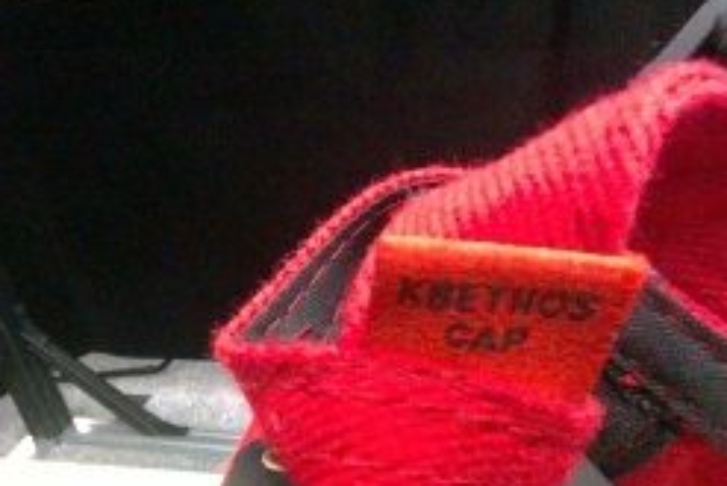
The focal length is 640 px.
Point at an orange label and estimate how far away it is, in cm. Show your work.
Pixel: (510, 313)
Endpoints: (372, 306), (618, 329)
Size in the image = sqrt((618 - 372)^2 + (329 - 306)^2) = 247 px
Actual size ≈ 2.4 cm
Distance = focal length * actual size / size in the image = 640 * 2.4 / 247 = 6.2 cm
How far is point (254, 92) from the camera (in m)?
1.138
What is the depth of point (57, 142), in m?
1.277
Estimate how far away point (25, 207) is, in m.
1.382
